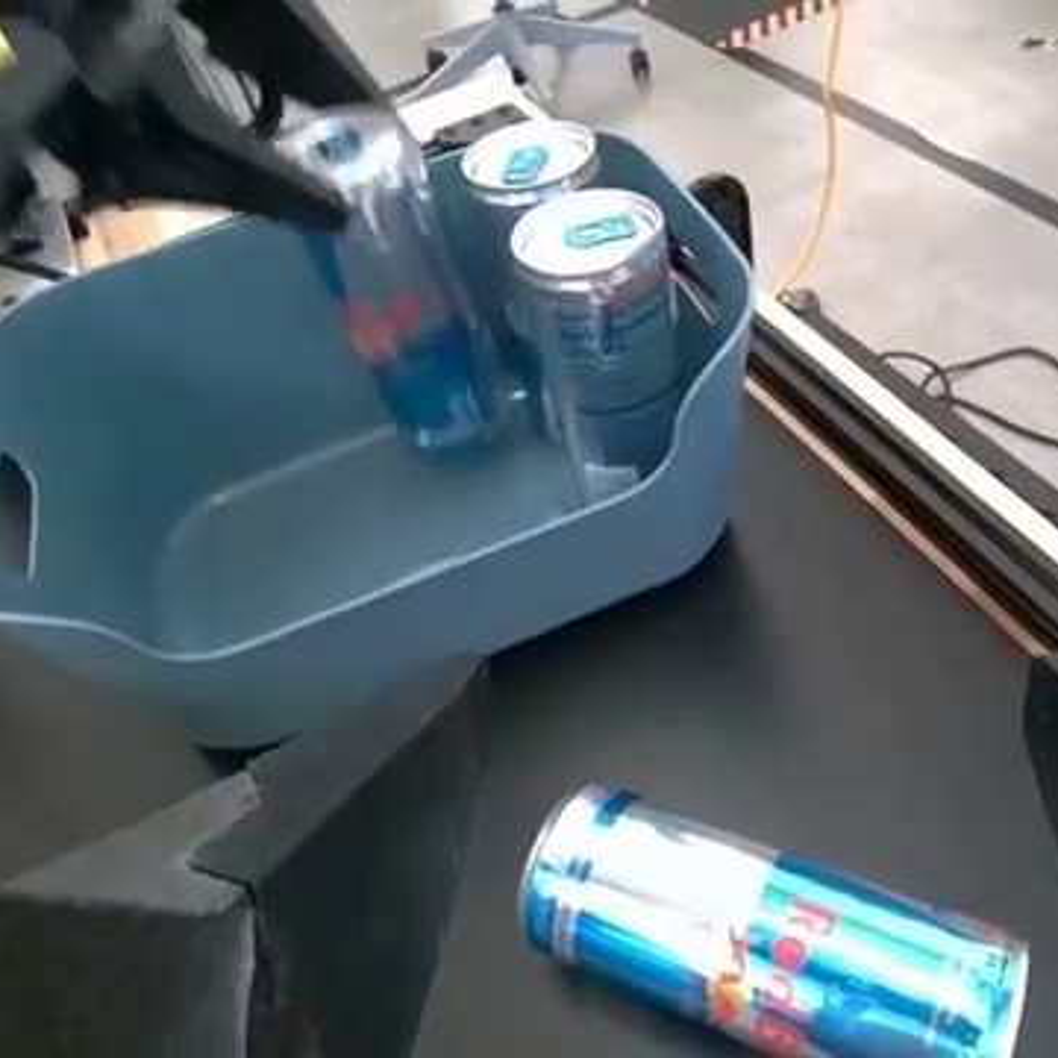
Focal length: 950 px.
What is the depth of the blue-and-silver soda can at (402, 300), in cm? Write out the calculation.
Real span ≈ 14.8 cm
Edge pixels: (330, 111), (459, 449)
Span in pixels = √((459 − 330)² + (449 − 111)²) = 362 px
Distance from the camera = focal length × real span / span in pixels = 950 × 14.8 / 362 = 38.8 cm
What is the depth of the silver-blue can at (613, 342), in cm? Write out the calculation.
Real span ≈ 5.1 cm
Edge pixels: (538, 353), (677, 333)
Span in pixels = √((677 − 538)² + (353 − 333)²) = 140 px
Distance from the camera = focal length × real span / span in pixels = 950 × 5.1 / 140 = 34.6 cm
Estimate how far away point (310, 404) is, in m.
0.447
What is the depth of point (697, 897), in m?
0.261
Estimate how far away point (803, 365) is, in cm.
45.1
